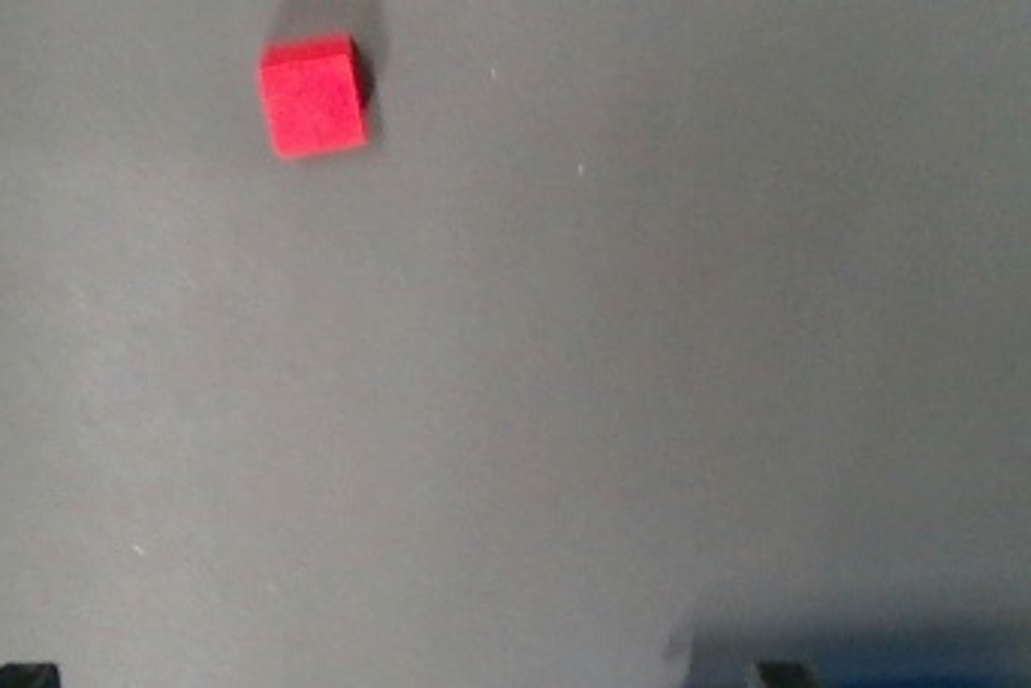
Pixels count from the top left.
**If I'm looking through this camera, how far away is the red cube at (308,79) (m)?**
About 0.460 metres

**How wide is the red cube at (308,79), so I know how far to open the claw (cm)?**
About 4.0 centimetres

